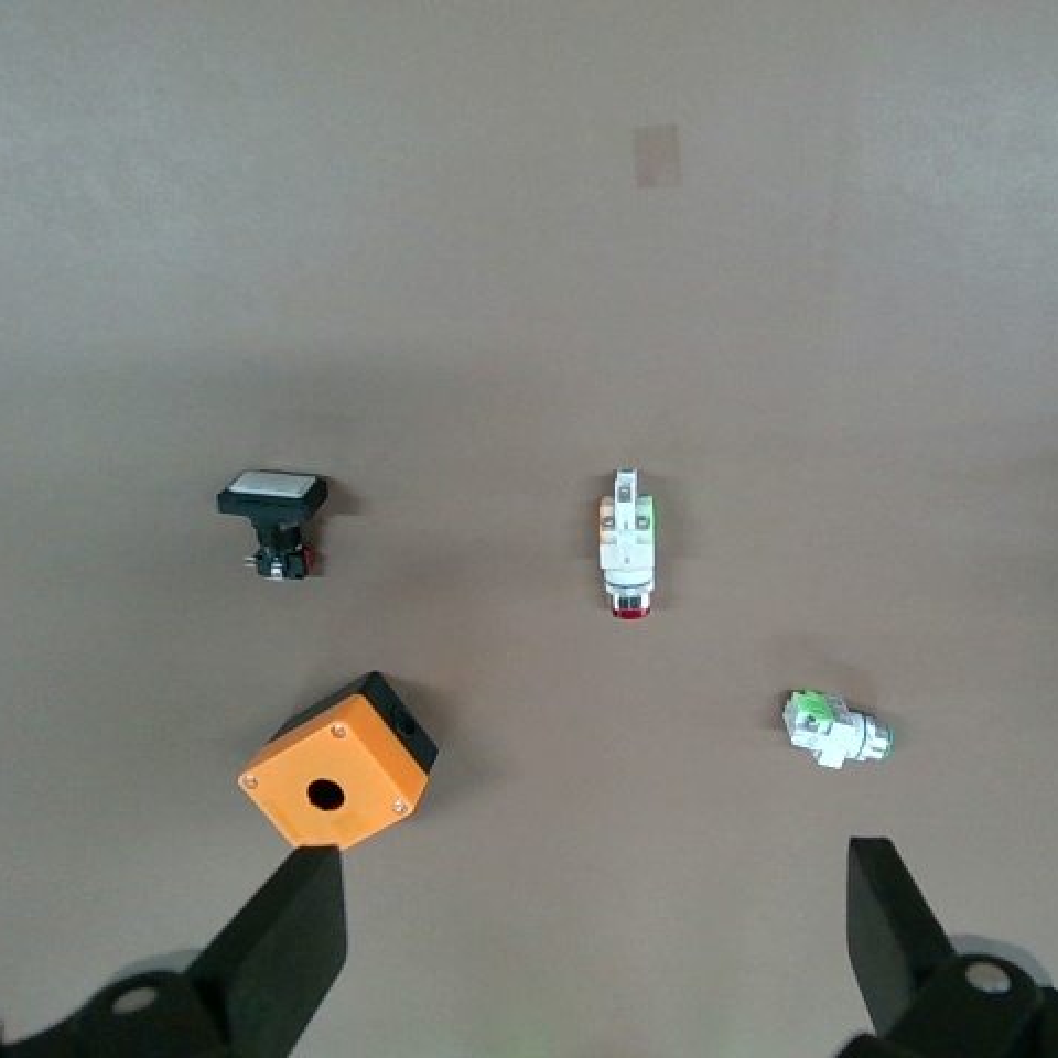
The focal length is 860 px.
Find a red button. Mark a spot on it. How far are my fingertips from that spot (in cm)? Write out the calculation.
Where the fingertips would meet: at (601, 861), depth: about 16.4 cm
Red button: at (627, 547), depth: about 47.5 cm
Ahead = object depth - fingertip depth = 47.5 - 16.4 = 31.1 cm
Right of the fingertips: about -0.5 cm
Down from the fingertips: about -5.7 cm
Distance = sqrt(ahead^2 + right^2 + down^2) = sqrt(31.1^2 + (-0.5)^2 + (-5.7)^2) = 31.6 cm
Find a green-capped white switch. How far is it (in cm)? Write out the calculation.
Location: (834, 730)
Edges: (782, 708), (883, 758)
Span in the image = sqrt((883 - 782)^2 + (758 - 708)^2) = 113 px
Actual span: about 6.8 cm
Distance = focal length * actual span / span in the image = 860 * 6.8 / 113 = 51.8 cm
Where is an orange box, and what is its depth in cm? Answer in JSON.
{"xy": [338, 761], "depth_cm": 48.3}
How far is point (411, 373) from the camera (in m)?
0.48
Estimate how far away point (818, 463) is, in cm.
49.5
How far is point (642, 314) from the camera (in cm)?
46.9
